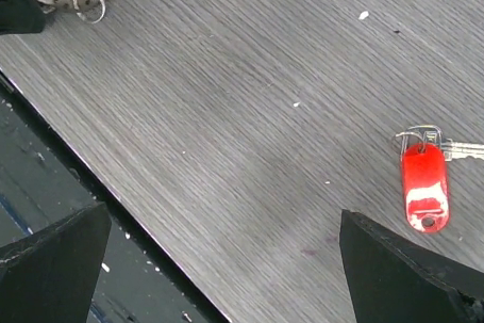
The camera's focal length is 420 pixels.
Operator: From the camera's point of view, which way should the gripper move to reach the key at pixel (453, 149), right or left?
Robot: Right
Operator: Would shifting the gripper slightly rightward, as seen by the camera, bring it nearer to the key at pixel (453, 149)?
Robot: Yes
